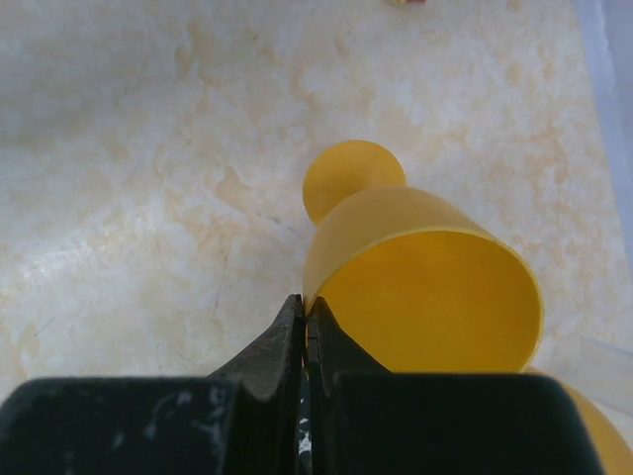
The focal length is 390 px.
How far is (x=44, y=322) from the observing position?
0.307 m

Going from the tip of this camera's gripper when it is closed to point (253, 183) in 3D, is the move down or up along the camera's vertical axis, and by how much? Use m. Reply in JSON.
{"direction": "up", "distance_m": 0.072}

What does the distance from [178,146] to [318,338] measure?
0.919 feet

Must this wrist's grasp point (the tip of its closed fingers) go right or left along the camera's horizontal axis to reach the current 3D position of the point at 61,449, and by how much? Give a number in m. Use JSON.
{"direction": "left", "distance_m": 0.016}

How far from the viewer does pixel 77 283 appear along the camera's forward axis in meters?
0.312

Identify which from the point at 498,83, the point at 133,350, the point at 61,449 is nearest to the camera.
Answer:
the point at 61,449

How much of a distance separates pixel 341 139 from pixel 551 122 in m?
0.275

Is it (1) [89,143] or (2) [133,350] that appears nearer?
(1) [89,143]

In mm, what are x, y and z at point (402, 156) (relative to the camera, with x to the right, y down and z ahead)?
(88, -86, 399)

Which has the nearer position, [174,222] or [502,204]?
[174,222]

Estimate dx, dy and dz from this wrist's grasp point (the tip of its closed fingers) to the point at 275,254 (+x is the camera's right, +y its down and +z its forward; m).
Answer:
(-0.035, -0.007, 0.216)

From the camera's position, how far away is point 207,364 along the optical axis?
354 millimetres

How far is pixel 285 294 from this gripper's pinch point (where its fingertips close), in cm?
22.7

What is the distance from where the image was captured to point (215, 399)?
0.106 ft

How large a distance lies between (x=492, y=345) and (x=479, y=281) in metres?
0.027

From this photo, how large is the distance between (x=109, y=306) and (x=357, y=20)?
34.3 cm

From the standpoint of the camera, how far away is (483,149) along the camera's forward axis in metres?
0.431

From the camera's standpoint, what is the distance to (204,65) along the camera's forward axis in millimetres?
327

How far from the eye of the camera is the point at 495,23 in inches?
16.51

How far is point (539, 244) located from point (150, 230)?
44.1 centimetres

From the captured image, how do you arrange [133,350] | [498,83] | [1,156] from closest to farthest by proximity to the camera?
[1,156]
[133,350]
[498,83]

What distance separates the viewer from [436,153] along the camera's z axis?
412 millimetres

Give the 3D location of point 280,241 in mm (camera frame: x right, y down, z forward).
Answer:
(-34, 1, 365)

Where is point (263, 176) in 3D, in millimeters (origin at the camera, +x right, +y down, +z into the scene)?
(-48, -58, 353)

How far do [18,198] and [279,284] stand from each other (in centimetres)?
22.0

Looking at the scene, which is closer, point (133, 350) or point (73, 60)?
point (73, 60)

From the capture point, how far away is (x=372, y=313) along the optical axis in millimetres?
186
